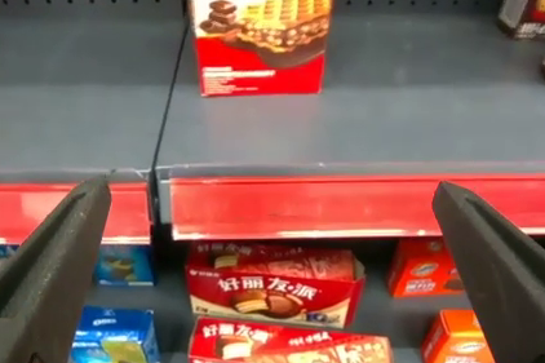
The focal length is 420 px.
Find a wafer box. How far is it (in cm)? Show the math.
Pixel: (260, 10)
Edge pixels: (195, 33), (327, 33)
Apparent span = 327 - 195 = 132 px
Real span: about 10.2 cm
Distance = focal length * real span / apparent span = 420 * 10.2 / 132 = 32.5 cm
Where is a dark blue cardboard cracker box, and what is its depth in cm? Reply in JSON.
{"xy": [115, 357], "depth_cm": 53.6}
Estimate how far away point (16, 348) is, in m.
0.069
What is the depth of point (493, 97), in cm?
35.5
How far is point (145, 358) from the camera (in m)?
0.533
